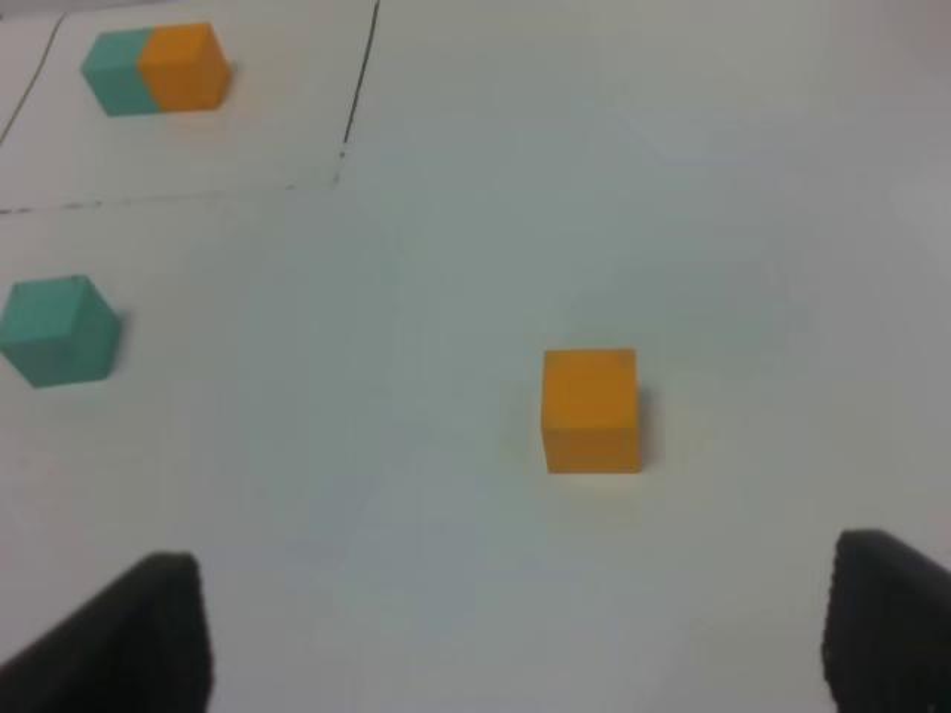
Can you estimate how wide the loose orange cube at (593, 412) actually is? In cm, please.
4.1 centimetres
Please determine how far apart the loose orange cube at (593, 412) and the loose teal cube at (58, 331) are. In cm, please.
26.4 centimetres
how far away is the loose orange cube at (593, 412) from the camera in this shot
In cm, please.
38.0 centimetres
